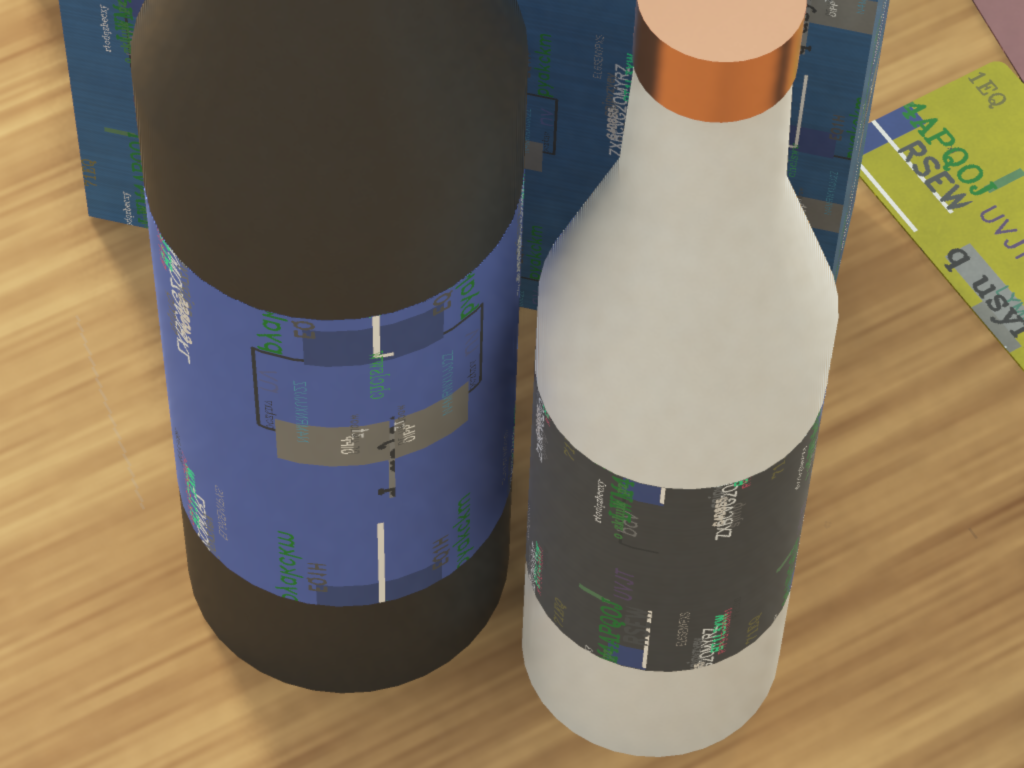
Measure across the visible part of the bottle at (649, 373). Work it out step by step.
Physical size ~ 5.9 cm
Opposite edges: (534, 368), (826, 383)
Size in the image = sqrt((826 - 534)**2 + (383 - 368)**2) = 292 px
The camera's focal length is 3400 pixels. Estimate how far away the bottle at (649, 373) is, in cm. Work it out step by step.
Distance from the camera = focal length * physical size / size in the image = 3400 * 5.9 / 292 = 68.7 cm
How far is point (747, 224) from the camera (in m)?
0.633
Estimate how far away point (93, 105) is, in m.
0.817
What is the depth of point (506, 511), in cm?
77.1
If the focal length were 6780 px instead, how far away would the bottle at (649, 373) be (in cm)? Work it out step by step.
Distance from the camera = focal length * physical size / size in the image = 6780 * 5.9 / 292 = 137.0 cm
